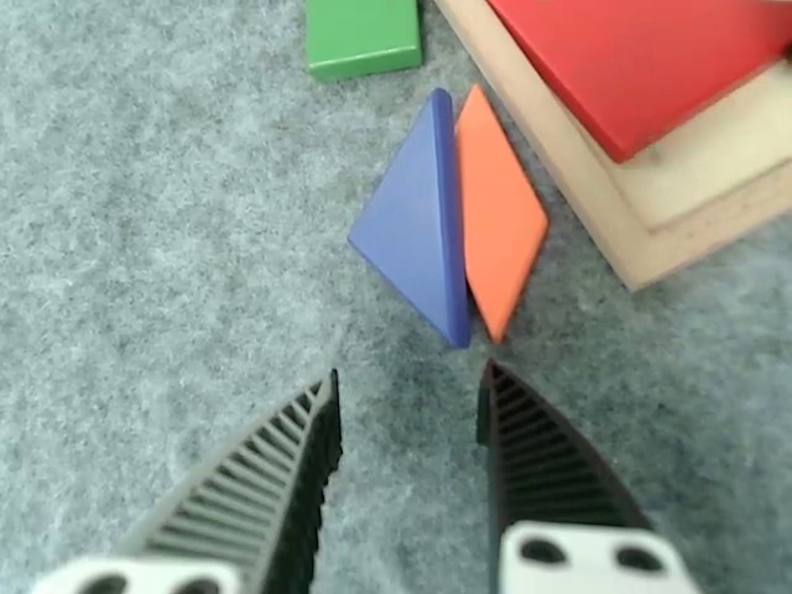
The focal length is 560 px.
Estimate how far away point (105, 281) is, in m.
0.169
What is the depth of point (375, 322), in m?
0.155
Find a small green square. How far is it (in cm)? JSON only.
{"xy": [363, 30], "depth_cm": 16.4}
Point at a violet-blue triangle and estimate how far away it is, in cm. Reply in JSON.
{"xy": [413, 234], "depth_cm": 13.7}
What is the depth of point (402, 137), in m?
0.163
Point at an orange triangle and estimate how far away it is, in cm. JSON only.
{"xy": [495, 224], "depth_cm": 13.6}
